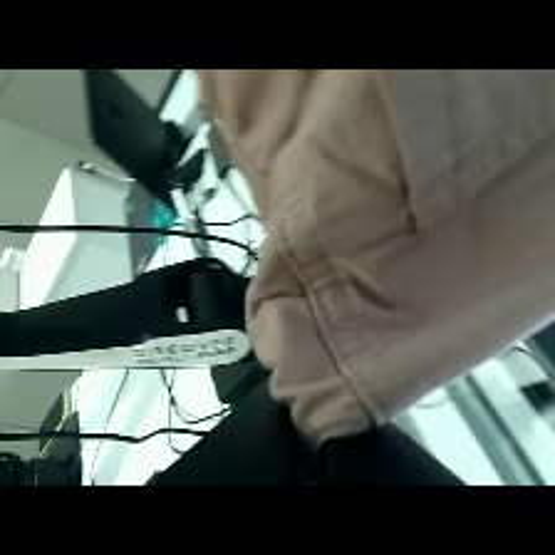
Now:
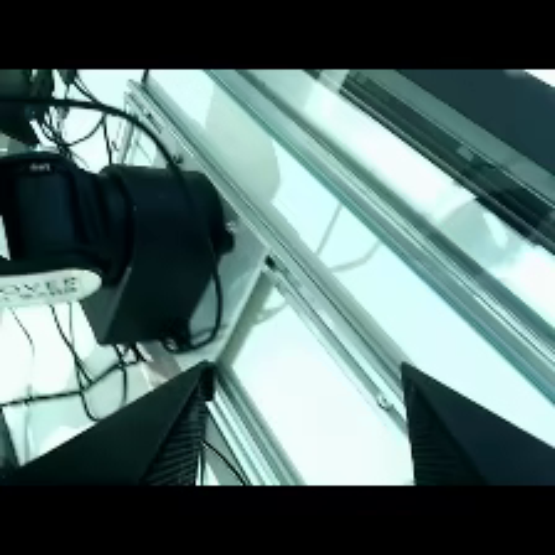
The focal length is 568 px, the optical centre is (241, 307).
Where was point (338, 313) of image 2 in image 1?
hidden
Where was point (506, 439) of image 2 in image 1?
on the gripper
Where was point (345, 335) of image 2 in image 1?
hidden
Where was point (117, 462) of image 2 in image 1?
on the gripper
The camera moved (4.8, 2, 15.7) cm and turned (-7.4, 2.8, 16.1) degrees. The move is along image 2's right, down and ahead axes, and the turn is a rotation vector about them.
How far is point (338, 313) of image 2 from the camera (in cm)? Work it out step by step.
In image 1: hidden, so can't triangulate
Estimated depth ≈ 37.7 cm
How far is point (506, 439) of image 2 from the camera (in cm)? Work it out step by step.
In image 1: it moves with the camera, so can't triangulate
Estimated depth ≈ 11.4 cm
